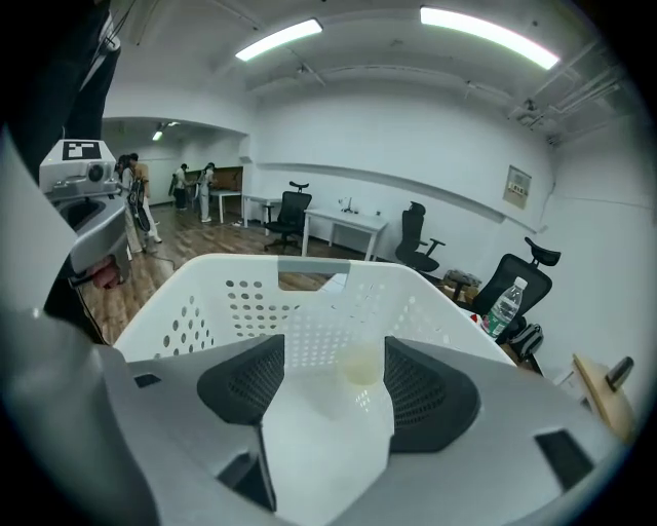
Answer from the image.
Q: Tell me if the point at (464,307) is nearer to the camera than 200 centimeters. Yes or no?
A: Yes.
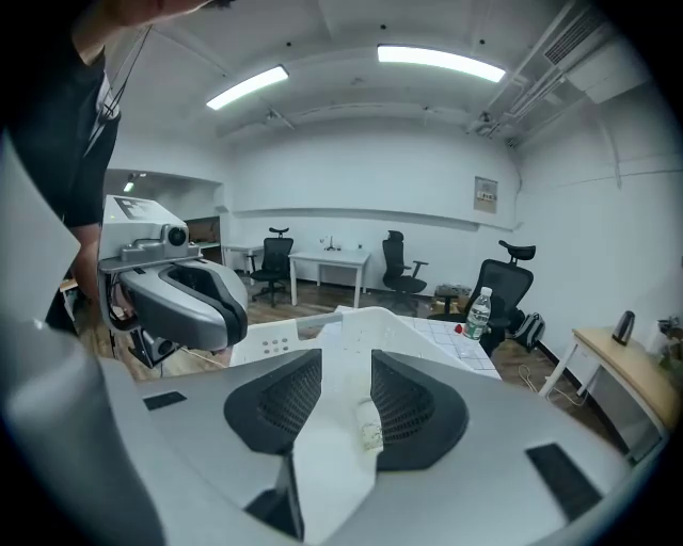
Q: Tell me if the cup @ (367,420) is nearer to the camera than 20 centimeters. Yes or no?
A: No.
